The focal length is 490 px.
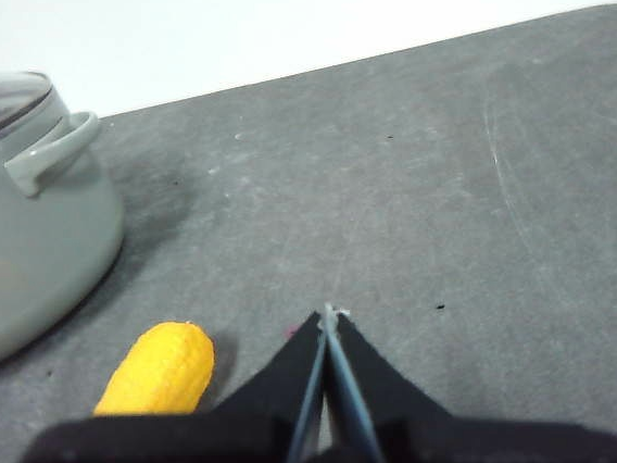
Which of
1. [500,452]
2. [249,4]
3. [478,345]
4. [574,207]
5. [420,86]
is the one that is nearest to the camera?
[500,452]

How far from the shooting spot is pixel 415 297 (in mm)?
294

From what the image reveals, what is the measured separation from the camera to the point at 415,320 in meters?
0.28

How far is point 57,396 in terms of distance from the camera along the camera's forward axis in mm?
302

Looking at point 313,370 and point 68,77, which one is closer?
point 313,370

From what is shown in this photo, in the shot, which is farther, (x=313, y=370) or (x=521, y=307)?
(x=521, y=307)

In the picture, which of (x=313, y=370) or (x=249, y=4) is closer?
(x=313, y=370)

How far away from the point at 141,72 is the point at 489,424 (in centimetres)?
77.4

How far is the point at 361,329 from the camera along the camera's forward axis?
0.932 feet

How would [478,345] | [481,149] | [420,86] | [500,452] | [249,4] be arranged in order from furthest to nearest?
[249,4]
[420,86]
[481,149]
[478,345]
[500,452]

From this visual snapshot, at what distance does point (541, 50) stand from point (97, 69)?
24.05 inches

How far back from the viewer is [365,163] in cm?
44.9

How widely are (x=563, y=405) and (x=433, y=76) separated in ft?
1.52

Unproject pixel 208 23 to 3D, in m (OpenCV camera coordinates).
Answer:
(-0.140, -0.291, 0.692)

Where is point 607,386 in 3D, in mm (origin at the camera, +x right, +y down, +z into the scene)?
(136, 70, 217)

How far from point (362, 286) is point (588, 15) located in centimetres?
57.2

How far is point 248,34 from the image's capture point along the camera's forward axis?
0.70 m

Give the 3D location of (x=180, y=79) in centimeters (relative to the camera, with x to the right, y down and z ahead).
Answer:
(-19.0, -22.6, 74.2)

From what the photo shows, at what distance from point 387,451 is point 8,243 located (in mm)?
301

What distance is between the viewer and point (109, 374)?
30.5 cm

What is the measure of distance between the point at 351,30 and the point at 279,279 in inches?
18.90

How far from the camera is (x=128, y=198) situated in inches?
20.12

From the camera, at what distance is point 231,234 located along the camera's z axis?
0.40m
